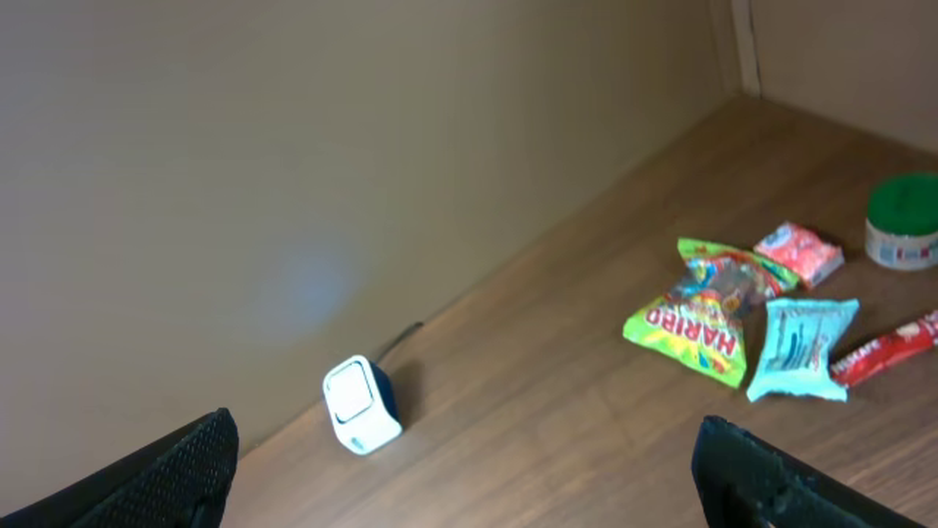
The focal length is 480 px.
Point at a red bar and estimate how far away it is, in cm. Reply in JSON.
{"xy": [887, 349], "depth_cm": 45.4}
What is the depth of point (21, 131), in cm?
49.8
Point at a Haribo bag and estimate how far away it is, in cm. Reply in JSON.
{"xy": [701, 317], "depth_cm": 54.0}
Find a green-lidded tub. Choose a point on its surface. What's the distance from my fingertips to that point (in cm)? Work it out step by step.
Where the fingertips would meet: pixel (463, 437), depth ≈ 9.5 cm
Green-lidded tub: pixel (902, 220), depth ≈ 48.5 cm
Ahead = object depth - fingertip depth = 48.5 - 9.5 = 39.0 cm
Right of the fingertips ≈ 45.1 cm
Down from the fingertips ≈ -7.8 cm
Distance = √(ahead² + right² + down²) = √(39.0² + 45.1² + (-7.8)²) = 60.1 cm
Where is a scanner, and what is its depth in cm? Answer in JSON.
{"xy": [361, 407], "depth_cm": 70.6}
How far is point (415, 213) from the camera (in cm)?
71.1
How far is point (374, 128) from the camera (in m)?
0.617
